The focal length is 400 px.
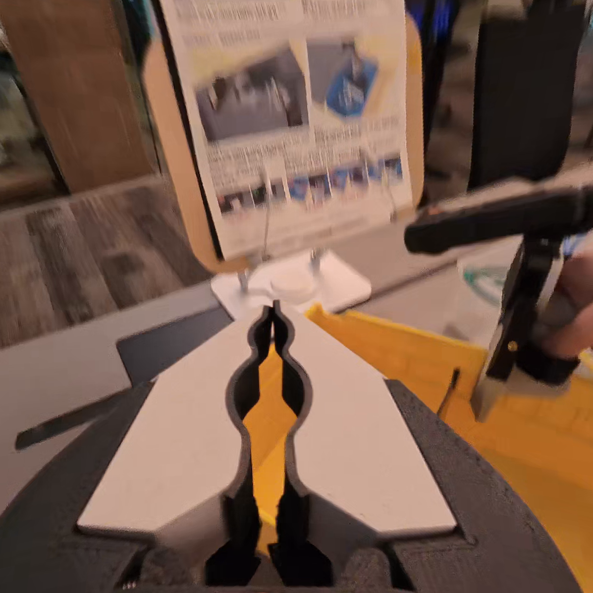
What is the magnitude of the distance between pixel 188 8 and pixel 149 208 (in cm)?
222.3

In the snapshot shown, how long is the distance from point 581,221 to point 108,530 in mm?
312

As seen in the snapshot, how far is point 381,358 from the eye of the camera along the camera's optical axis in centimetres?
38.5

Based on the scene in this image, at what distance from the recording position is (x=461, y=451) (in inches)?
3.00

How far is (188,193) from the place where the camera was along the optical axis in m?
0.426

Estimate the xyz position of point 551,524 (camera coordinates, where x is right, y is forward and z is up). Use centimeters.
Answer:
(19.9, 30.6, -18.3)

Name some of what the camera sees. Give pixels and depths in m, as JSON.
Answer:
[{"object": "instruction board", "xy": [294, 72], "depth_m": 0.454}, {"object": "bin", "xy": [572, 458], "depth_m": 0.329}]

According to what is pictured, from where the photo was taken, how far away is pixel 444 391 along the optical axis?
1.195 feet

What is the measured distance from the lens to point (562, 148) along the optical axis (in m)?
1.305

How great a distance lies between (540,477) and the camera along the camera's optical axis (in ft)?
1.119

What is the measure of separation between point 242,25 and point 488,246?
540 mm

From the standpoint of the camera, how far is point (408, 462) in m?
0.073

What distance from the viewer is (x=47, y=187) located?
2493 millimetres

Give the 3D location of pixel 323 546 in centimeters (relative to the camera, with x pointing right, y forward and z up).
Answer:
(0.5, 6.8, -4.6)
